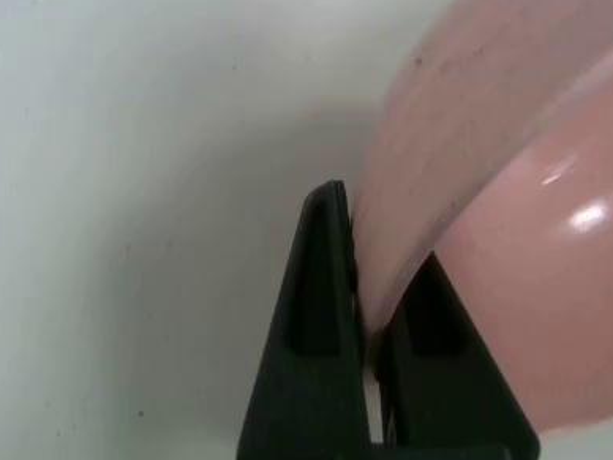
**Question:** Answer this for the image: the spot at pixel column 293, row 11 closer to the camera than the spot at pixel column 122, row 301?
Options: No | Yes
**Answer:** No

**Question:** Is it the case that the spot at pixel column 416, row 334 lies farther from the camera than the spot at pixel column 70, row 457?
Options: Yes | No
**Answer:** No

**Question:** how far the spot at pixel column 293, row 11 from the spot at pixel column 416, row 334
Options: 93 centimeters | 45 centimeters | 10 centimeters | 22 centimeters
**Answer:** 10 centimeters

